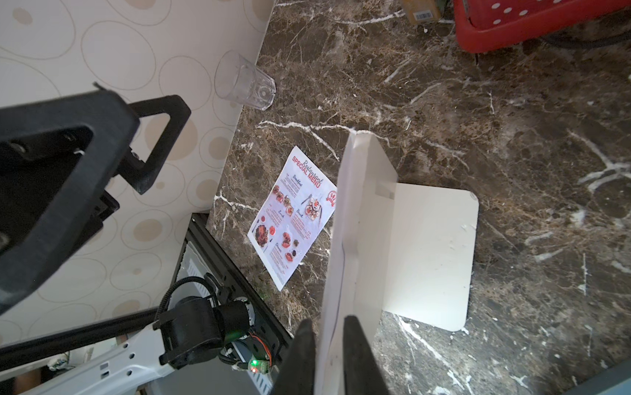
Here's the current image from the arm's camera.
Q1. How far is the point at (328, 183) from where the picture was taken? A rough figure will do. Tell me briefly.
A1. Estimated at 40 cm.

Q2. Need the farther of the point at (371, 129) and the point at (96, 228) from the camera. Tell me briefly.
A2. The point at (371, 129), I'd say.

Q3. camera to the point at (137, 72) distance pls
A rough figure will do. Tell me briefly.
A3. Roughly 48 cm from the viewpoint.

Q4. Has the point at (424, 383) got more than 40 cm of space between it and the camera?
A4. No

